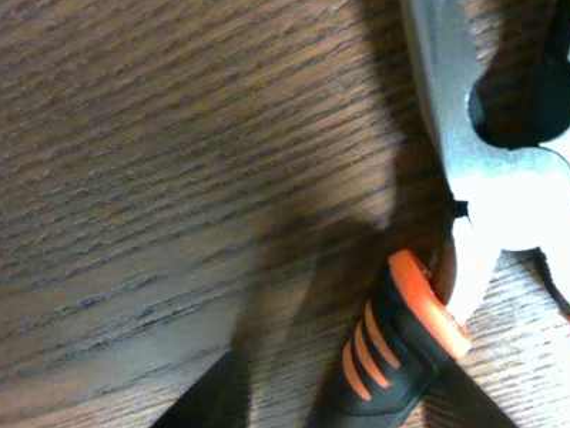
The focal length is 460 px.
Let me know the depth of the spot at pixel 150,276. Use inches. 3.7
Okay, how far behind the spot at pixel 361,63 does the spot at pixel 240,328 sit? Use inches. 0.9
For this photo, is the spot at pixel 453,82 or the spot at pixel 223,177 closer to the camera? spot at pixel 453,82
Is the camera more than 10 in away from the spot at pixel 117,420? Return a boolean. False
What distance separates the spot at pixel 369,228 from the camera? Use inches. 3.4
